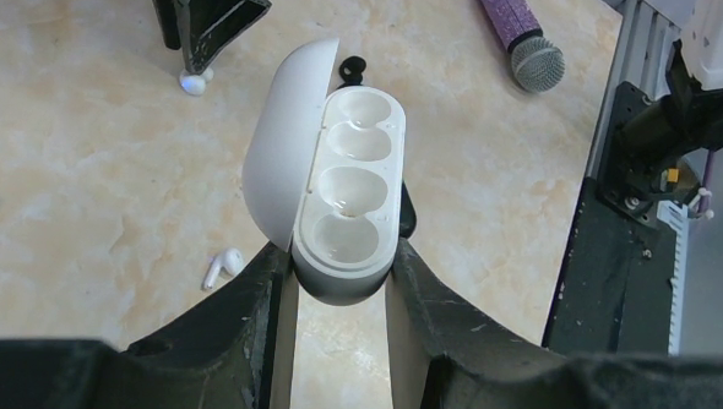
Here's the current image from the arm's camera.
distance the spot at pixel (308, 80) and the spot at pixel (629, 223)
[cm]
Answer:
roughly 50 centimetres
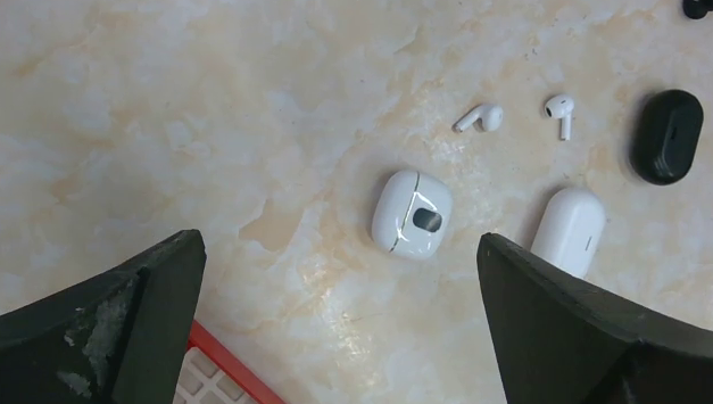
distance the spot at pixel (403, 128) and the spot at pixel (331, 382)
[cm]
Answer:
roughly 17 centimetres
